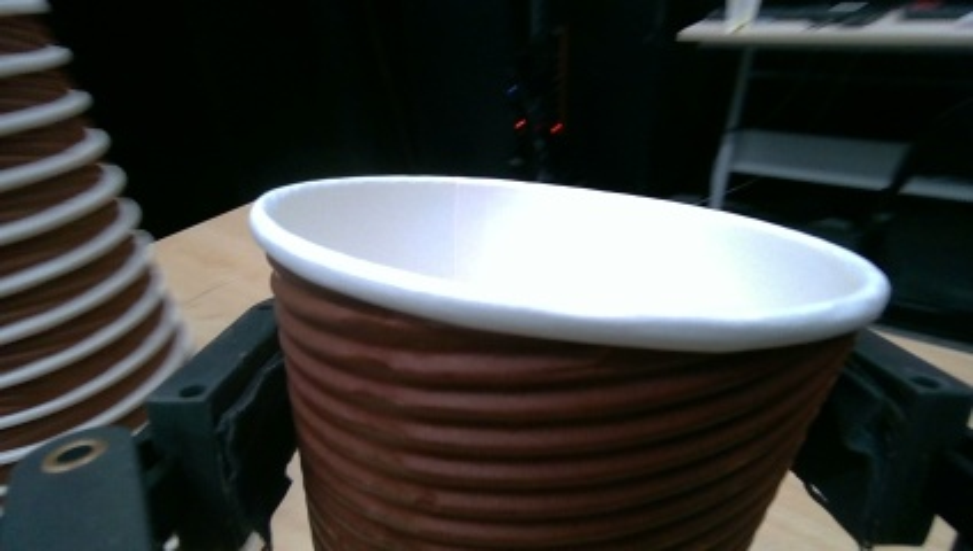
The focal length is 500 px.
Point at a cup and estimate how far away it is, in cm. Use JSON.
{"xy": [565, 347], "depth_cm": 4.9}
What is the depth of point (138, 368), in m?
0.184
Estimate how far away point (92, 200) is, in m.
0.162
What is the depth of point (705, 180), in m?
1.902
